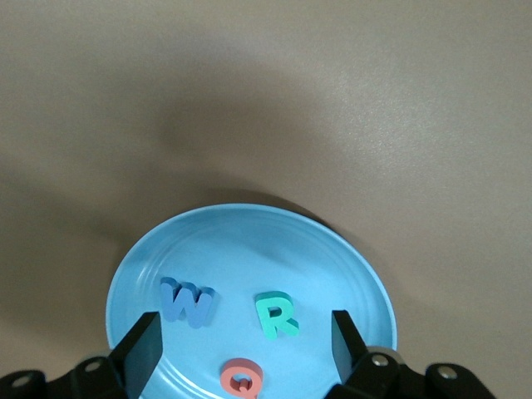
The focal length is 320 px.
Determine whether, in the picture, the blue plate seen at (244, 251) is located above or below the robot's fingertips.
In the picture, the blue plate seen at (244, 251) is above the robot's fingertips.
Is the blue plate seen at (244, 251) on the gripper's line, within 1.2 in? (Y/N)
Y
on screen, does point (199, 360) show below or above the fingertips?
In the image, point (199, 360) is below the fingertips.
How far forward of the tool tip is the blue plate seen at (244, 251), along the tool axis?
Looks like 6.1 cm.
